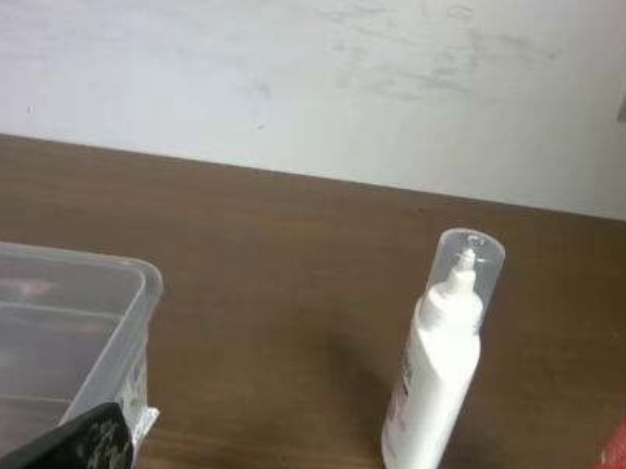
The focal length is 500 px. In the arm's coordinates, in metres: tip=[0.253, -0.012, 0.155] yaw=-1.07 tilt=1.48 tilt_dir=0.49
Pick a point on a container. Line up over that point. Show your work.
Container: at (13, 321)
Spot straight below the gripper: below the image
Gap right in the image ~ -0.173 m
Gap up in the image ~ 0.142 m
Image right, in the arm's axes = (cos(yaw), sin(yaw)) = (cos(-1.07), sin(-1.07)) = (0.480, -0.877)
Image up, in the arm's axes = (-sin(yaw), cos(yaw)) = (0.877, 0.480)
Move = gap right * image right + gap up * image up = -0.173 * (0.480, -0.877) + 0.142 * (0.877, 0.480) = (0.041, 0.220) m
Goal = tip + move = (0.253, -0.012) + (0.041, 0.220) = (0.294, 0.208) m
Length of the move = sqrt(0.041**2 + 0.220**2) = 0.224 m
Lined up before moving (within 0.02 m)? 0.224 >= 0.02, so no
